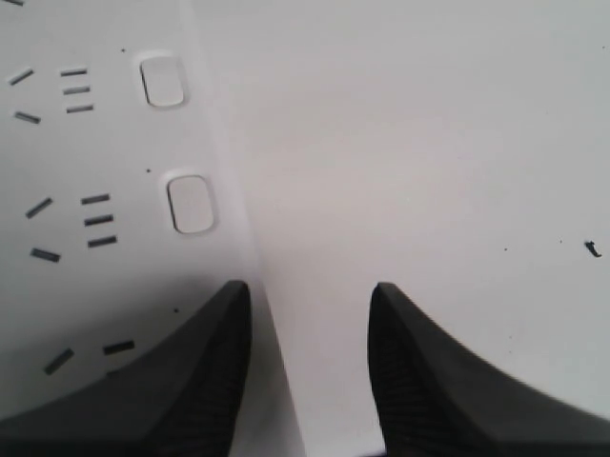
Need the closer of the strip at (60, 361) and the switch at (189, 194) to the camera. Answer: the strip
